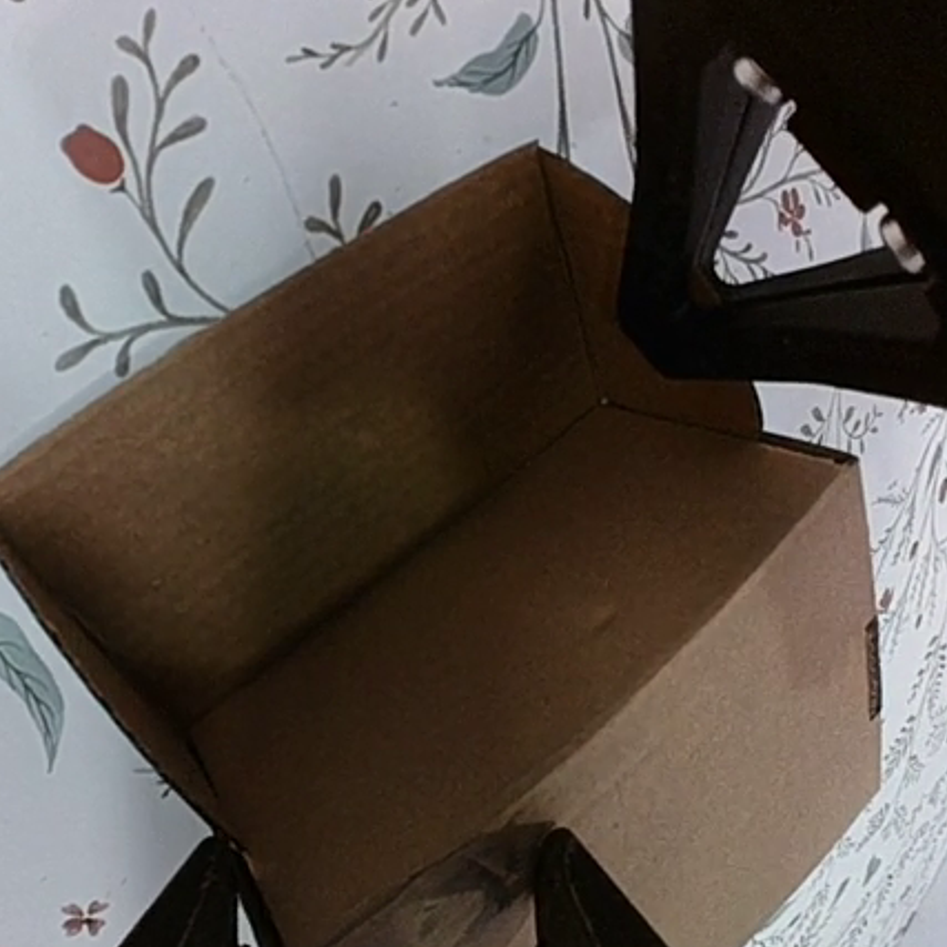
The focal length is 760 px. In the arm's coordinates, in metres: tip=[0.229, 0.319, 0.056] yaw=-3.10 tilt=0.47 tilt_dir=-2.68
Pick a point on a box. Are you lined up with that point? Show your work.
Box: pixel (429, 584)
Spot straight below the gripper: (384, 869)
Gap right in the picture ≈ 0.024 m
Gap up in the picture ≈ 0.026 m
Picture right, in the arm's axes = (cos(yaw), sin(yaw)) = (cos(-3.10), sin(-3.10)) = (-0.999, -0.042)
Picture up, in the arm's axes = (-sin(yaw), cos(yaw)) = (0.042, -0.999)
Move = gap right × picture right + gap up × picture up = 0.024 × (-0.999, -0.042) + 0.026 × (0.042, -0.999) = (-0.023, -0.027) m
Goal = tip + move = (0.229, 0.319) + (-0.023, -0.027) = (0.206, 0.292) m
Length of the move = √((-0.023)² + (-0.027)²) = 0.035 m
Lined up (within 0.02 m)? 0.035 ≥ 0.02, so no
